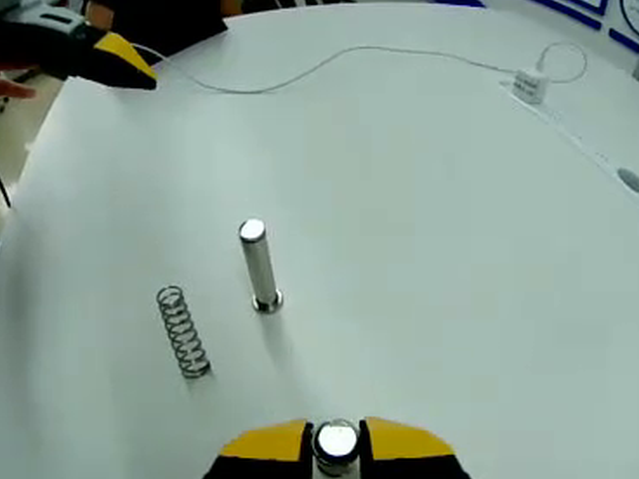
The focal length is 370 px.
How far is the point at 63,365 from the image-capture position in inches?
6.53

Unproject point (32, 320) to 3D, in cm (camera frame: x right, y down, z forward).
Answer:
(-19.3, 5.2, 18.5)

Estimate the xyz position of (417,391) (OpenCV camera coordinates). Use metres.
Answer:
(0.047, 0.073, 0.162)

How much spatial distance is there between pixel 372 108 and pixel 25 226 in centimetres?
34.6

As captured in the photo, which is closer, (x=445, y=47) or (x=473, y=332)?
(x=473, y=332)

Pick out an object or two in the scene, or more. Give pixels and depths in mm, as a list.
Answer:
- loose spring (184, 330): 176 mm
- white power strip (584, 139): 330 mm

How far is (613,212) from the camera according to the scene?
248mm

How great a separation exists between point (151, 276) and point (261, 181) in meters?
0.107

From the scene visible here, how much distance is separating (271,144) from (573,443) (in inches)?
11.93

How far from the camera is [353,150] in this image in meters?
0.294

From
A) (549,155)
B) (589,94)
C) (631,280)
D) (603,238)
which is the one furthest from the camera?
(589,94)

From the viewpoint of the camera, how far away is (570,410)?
0.475 feet

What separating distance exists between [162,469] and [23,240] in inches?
8.99

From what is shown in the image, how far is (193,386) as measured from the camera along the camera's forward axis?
16.4cm

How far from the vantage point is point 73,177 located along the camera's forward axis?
0.285m

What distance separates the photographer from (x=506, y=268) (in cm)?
21.1

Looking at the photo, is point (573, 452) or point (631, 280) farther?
point (631, 280)

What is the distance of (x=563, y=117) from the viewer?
1.188 ft
